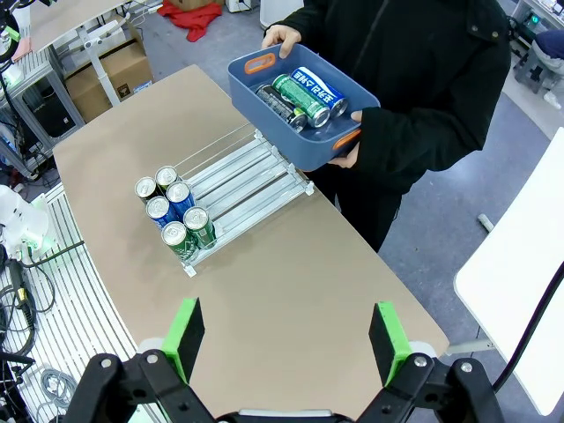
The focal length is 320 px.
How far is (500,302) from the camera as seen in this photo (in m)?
0.717

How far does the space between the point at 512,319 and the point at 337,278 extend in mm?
544

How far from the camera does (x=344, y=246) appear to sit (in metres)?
0.762

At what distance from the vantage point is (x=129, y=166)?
84.2 cm

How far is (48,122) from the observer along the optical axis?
1762 mm

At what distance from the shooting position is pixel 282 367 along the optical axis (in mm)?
641

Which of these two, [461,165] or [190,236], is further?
[461,165]

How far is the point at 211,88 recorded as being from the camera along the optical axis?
38.15 inches

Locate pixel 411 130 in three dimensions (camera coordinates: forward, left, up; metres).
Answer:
(0.546, -0.243, 0.164)

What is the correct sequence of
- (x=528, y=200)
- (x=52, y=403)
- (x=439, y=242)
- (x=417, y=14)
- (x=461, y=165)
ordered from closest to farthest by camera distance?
(x=417, y=14) < (x=52, y=403) < (x=528, y=200) < (x=439, y=242) < (x=461, y=165)

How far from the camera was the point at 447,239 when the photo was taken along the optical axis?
1.774 metres

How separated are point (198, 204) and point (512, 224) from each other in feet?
3.101

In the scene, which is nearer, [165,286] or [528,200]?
[165,286]

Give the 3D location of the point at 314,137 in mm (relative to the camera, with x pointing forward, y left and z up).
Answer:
(618, -65, 161)

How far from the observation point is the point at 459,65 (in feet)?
1.629

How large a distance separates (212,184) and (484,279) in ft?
2.592

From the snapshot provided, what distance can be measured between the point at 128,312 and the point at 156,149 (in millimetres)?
467

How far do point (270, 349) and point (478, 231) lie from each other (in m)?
1.755

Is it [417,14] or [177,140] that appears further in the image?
[177,140]

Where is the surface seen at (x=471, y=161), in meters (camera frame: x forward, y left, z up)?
(2.019, -1.401, 0.417)

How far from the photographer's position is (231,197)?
0.802 m

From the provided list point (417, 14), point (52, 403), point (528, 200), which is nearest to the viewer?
point (417, 14)

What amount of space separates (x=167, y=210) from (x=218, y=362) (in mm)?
349
